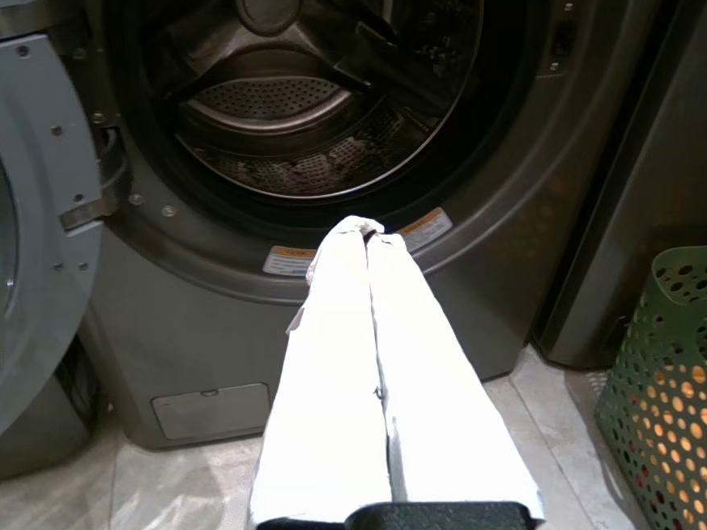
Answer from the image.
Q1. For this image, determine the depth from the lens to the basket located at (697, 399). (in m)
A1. 0.619 metres

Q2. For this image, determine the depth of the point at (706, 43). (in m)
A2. 0.590 metres

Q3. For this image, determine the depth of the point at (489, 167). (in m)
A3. 0.654 metres

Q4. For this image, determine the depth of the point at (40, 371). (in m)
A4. 0.472 metres

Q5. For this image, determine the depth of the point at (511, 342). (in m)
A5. 0.868 metres

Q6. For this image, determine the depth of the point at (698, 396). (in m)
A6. 0.619 metres

